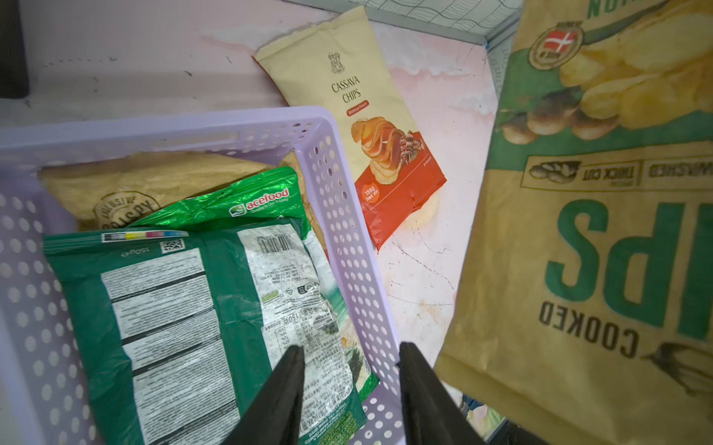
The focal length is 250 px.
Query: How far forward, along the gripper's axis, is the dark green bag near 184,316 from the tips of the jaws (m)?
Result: around 0.082 m
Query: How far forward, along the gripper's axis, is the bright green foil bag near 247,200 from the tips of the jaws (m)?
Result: around 0.163 m
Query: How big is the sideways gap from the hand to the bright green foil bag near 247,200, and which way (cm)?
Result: 10.2 cm left
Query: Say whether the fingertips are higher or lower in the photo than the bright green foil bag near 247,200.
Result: lower
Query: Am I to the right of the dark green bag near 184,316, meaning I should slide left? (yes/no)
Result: yes
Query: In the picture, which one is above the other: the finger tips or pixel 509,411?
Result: the finger tips
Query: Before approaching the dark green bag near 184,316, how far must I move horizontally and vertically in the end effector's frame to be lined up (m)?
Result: 0.133 m left, 0.068 m down
